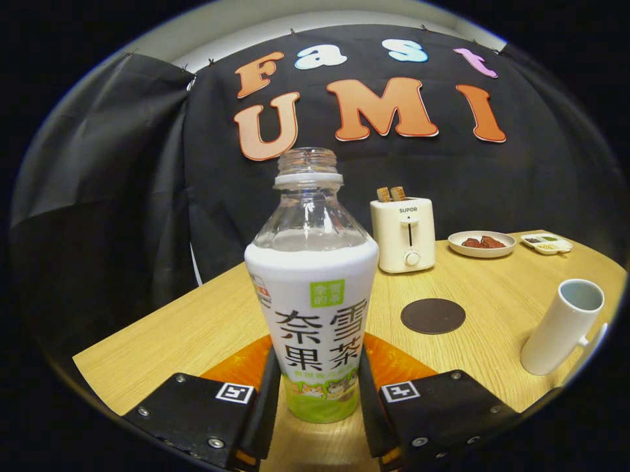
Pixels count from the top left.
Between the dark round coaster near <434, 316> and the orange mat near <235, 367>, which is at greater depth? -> dark round coaster
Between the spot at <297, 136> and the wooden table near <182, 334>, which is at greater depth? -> spot at <297, 136>
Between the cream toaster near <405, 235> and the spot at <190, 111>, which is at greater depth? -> spot at <190, 111>
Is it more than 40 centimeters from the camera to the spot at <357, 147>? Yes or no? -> Yes.
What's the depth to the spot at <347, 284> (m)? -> 0.076
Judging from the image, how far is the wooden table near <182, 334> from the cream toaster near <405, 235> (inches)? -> 16.9
